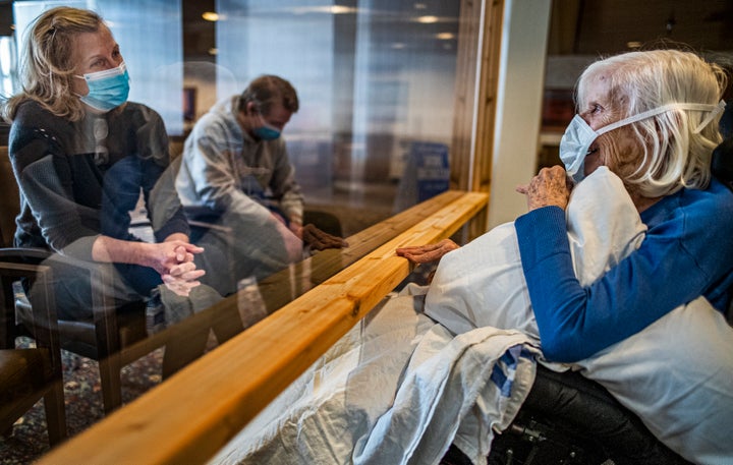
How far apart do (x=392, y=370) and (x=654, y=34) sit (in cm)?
121

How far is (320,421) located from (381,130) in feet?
13.7

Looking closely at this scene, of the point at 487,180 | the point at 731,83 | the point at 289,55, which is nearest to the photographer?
the point at 731,83

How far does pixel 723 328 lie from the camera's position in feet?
2.91

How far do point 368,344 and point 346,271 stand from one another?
0.54 ft

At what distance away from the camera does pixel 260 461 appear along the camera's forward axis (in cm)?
97

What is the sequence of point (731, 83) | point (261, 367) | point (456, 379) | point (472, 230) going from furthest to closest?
1. point (472, 230)
2. point (731, 83)
3. point (456, 379)
4. point (261, 367)

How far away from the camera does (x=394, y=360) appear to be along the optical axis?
1.03m

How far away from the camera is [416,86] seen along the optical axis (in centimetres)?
447

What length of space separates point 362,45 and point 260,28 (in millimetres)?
918

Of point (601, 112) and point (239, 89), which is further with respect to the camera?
point (239, 89)

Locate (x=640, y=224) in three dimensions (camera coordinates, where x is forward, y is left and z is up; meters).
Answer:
(0.94, -0.50, 0.01)

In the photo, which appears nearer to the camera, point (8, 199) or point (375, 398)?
point (375, 398)

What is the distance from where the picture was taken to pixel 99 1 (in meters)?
1.13

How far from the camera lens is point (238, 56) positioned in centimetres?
418

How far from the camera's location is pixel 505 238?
1056 millimetres

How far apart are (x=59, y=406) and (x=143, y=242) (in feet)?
1.41

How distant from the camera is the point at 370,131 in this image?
4.93m

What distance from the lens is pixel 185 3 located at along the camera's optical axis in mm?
3064

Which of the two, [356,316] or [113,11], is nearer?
[356,316]

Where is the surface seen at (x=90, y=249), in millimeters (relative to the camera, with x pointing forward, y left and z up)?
(1165, 625, -39)

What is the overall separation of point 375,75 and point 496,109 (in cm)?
239

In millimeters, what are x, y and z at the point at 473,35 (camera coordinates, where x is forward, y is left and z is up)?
(2684, -559, 1028)
